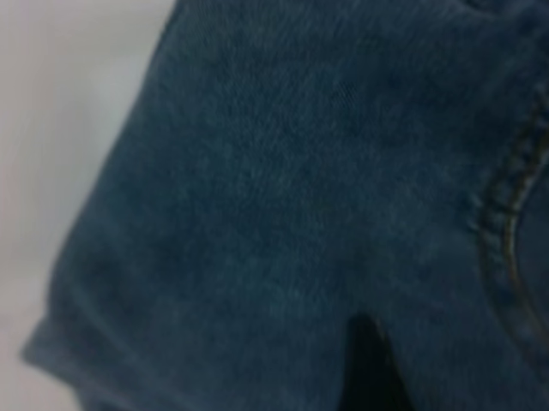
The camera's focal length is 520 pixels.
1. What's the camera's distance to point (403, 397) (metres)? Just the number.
0.089
